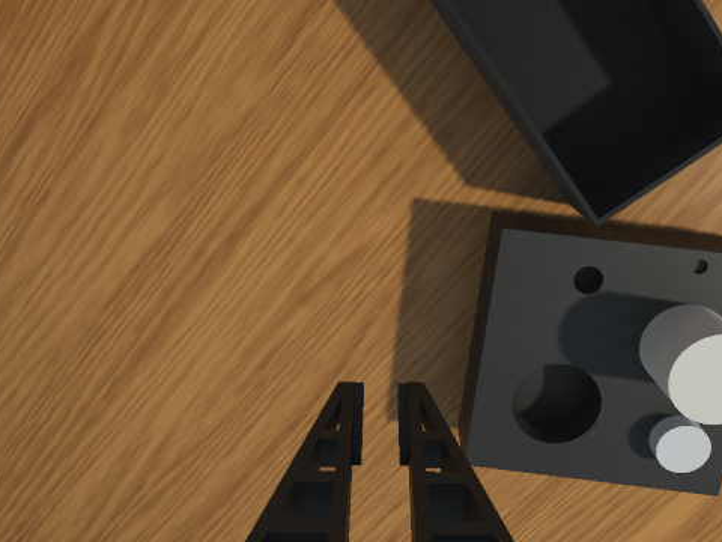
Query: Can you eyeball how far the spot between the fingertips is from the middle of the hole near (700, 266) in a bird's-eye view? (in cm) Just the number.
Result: 17.6
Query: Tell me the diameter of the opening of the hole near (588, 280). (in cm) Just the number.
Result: 1.7
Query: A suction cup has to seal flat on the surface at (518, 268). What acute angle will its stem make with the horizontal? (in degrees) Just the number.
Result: 90
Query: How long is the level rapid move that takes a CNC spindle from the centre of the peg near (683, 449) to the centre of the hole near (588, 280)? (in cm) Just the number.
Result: 11.9
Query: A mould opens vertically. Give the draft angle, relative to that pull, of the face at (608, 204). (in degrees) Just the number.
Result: 1
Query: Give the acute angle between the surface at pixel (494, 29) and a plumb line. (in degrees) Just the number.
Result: 90
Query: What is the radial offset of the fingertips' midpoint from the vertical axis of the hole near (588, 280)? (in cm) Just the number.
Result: 11.9
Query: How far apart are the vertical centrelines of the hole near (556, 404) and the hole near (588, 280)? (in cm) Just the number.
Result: 8.1
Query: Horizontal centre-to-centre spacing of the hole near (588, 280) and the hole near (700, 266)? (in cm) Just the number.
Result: 6.2
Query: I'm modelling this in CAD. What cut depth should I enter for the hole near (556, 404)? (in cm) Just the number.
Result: 2.9
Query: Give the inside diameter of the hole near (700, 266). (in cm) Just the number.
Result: 0.9
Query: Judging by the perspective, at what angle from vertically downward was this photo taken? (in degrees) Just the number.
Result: 17
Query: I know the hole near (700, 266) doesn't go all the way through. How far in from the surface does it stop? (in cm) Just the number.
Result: 0.4
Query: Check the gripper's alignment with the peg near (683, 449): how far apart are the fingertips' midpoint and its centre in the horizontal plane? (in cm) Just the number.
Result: 22.4
